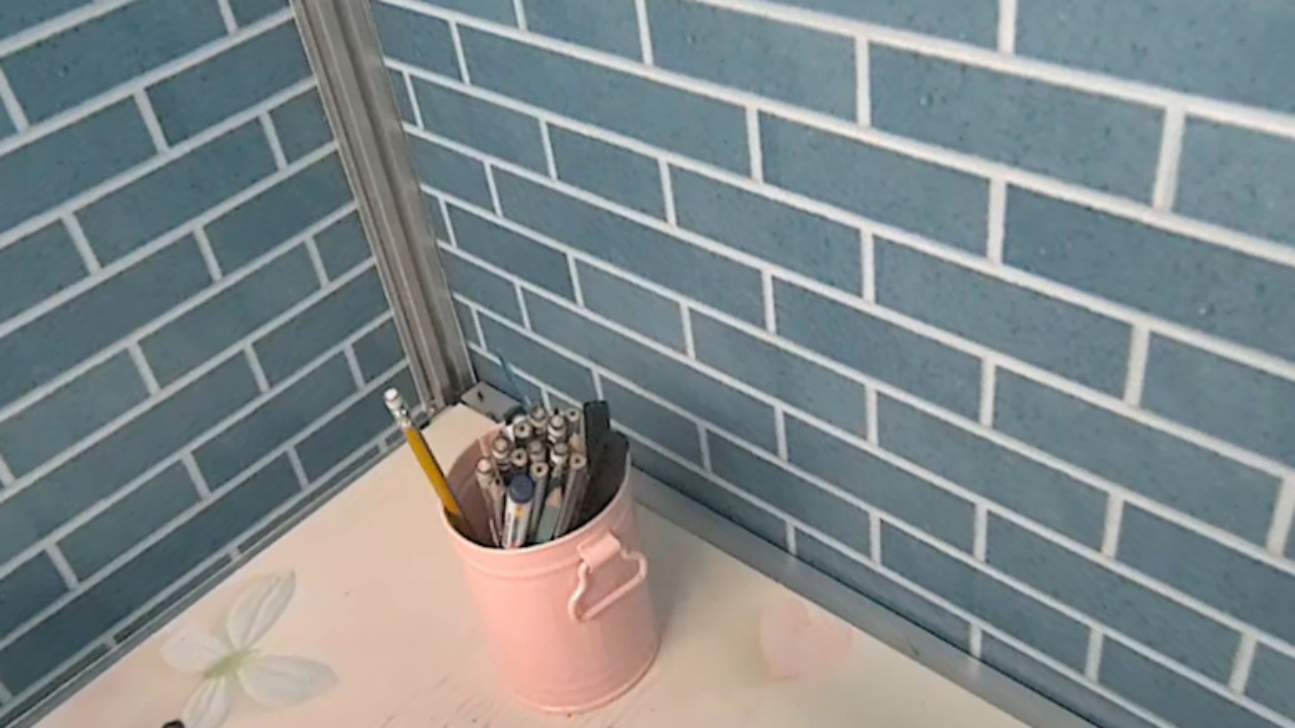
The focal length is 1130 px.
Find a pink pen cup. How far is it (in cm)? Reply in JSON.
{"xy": [557, 598], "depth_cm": 53.7}
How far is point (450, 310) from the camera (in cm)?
80.0
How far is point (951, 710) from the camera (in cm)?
56.6
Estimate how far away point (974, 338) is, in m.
0.484
